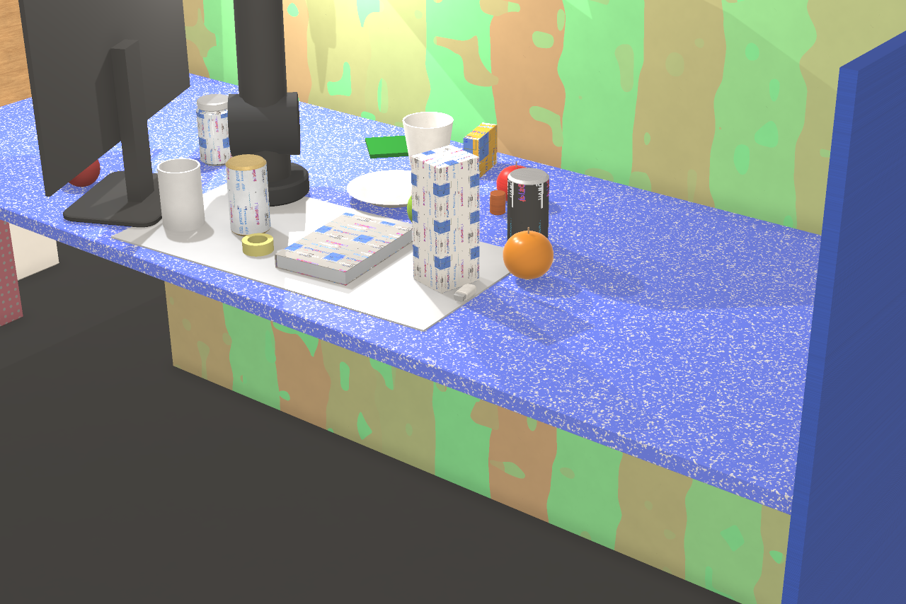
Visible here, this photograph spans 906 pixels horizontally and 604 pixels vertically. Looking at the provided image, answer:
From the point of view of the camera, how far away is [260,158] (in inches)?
94.92

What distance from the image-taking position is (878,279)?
1.70 metres

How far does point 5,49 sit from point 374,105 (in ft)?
8.19

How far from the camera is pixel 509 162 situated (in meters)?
2.74

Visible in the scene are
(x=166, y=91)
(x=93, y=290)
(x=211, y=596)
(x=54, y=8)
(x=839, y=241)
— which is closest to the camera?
(x=839, y=241)

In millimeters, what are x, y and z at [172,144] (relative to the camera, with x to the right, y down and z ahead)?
(-537, -301, 2840)

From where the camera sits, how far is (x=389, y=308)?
7.185 ft

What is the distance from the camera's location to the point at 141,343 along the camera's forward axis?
378.9 cm

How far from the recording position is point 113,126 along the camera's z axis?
8.107 feet

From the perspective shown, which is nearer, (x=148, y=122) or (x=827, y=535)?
(x=827, y=535)

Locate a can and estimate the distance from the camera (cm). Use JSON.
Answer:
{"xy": [248, 194], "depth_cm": 239.5}

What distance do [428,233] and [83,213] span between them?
657mm

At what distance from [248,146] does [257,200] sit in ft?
0.50

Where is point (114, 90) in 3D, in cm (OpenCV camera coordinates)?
(-56.2, -35.0, 246.1)

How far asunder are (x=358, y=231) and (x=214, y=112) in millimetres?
469

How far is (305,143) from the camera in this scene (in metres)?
2.84

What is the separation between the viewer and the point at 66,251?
4313 mm

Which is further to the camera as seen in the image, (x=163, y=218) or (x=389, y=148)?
(x=389, y=148)
